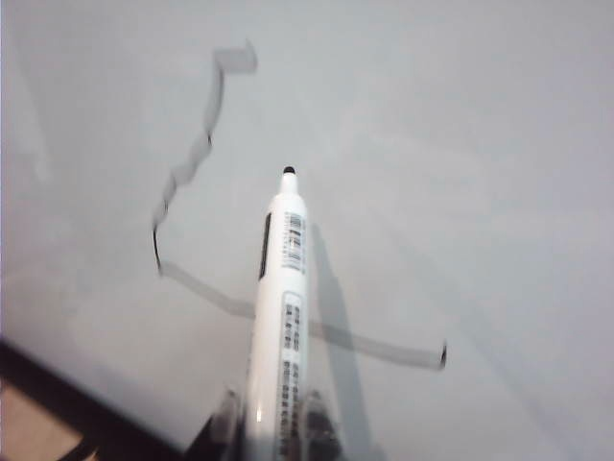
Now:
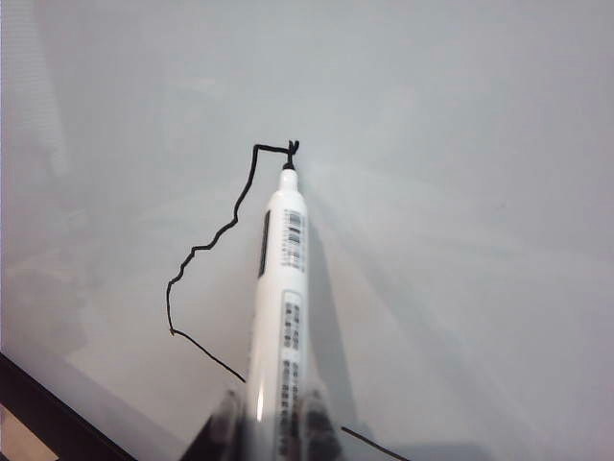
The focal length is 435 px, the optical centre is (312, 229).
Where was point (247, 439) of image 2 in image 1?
on the gripper
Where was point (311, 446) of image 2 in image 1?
on the gripper
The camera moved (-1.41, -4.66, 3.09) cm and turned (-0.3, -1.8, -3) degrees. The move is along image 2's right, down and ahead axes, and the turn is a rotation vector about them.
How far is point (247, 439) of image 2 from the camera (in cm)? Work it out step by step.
Same point in image 1: it moves with the camera, so can't triangulate
Estimated depth ~ 8.7 cm
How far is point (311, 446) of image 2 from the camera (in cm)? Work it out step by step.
Same point in image 1: it moves with the camera, so can't triangulate
Estimated depth ~ 7.9 cm
